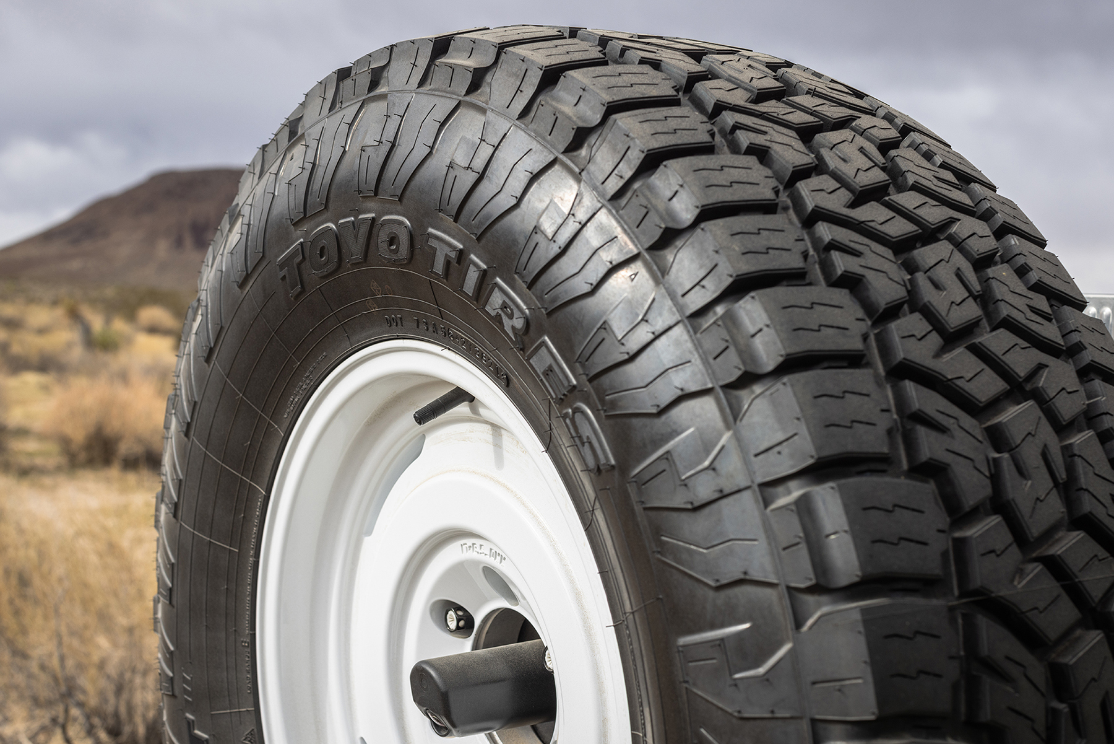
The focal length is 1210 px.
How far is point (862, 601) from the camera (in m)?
0.579
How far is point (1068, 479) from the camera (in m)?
0.625
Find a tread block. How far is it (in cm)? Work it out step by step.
Position in the image: (785, 329)
Edges: (702, 345), (863, 316)
Size in the image = √((863 - 702)² + (345 - 316)²) = 164 px
Real size ≈ 8.0 cm
Depth = focal length × real size / size in the image = 1210 × 8.0 / 164 = 59.0 cm
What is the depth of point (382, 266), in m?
0.674
